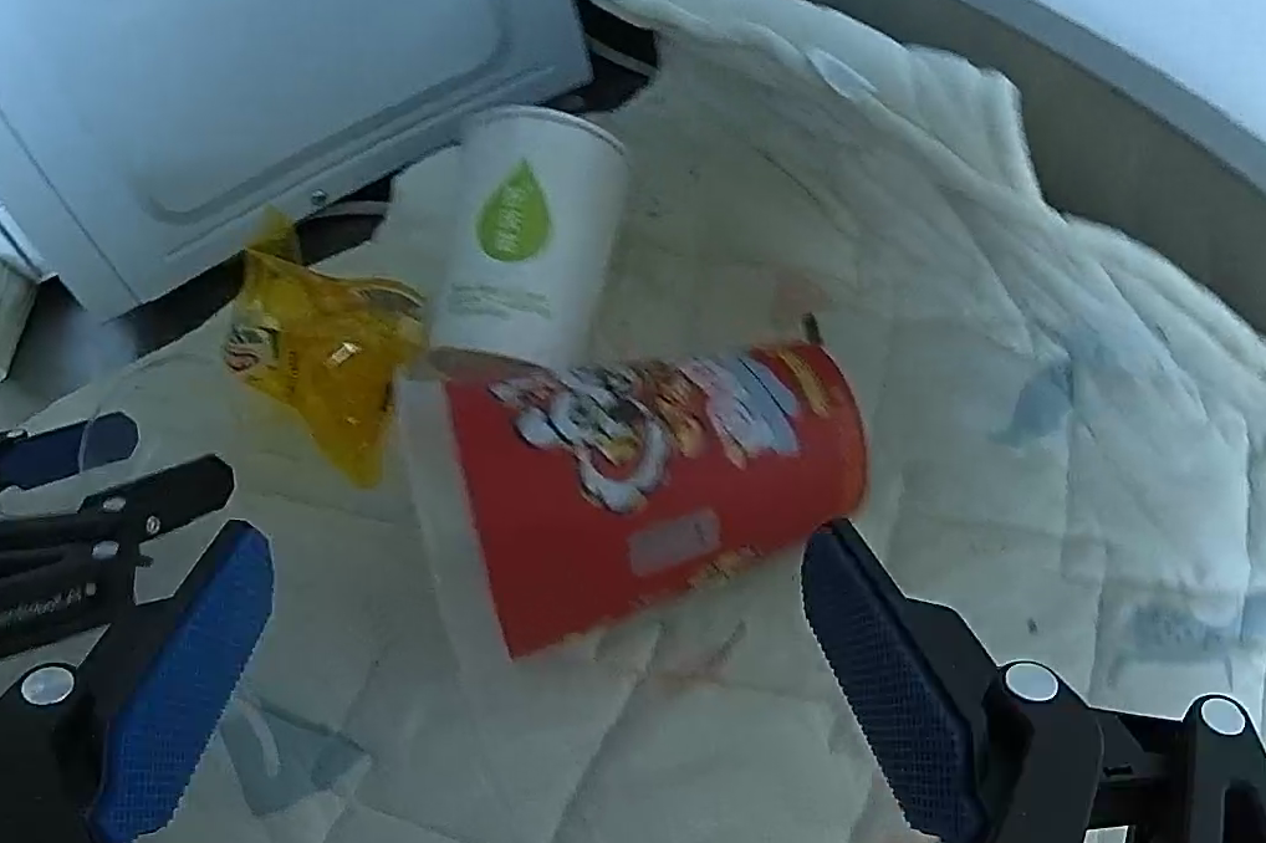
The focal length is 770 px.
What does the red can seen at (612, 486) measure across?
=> approx. 0.058 meters
